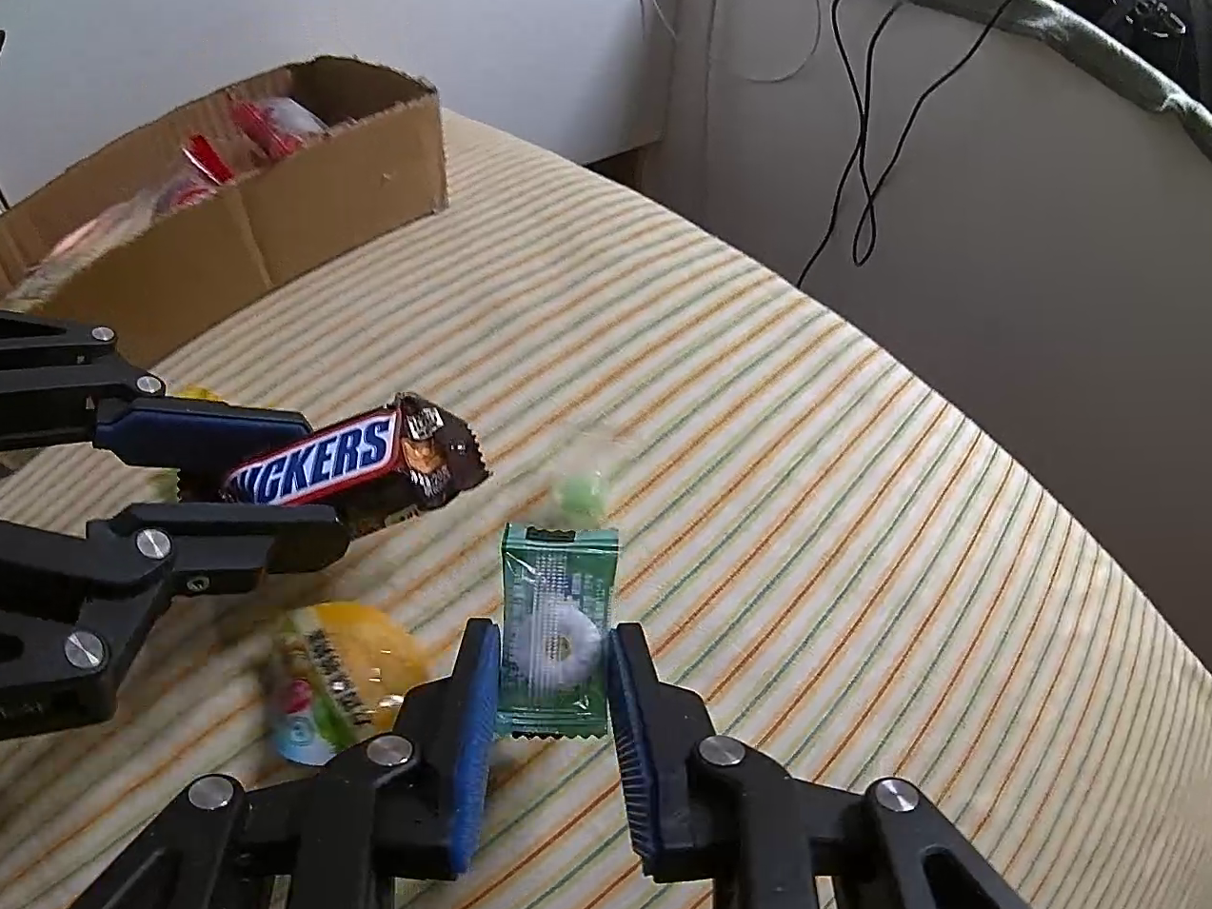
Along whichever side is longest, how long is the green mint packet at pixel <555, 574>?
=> About 44 millimeters.
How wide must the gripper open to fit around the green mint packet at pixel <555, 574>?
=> My estimate is 21 millimeters.
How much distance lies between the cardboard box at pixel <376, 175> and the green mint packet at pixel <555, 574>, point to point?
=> roughly 200 millimeters
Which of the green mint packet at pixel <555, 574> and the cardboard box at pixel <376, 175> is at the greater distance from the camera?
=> It would be the cardboard box.
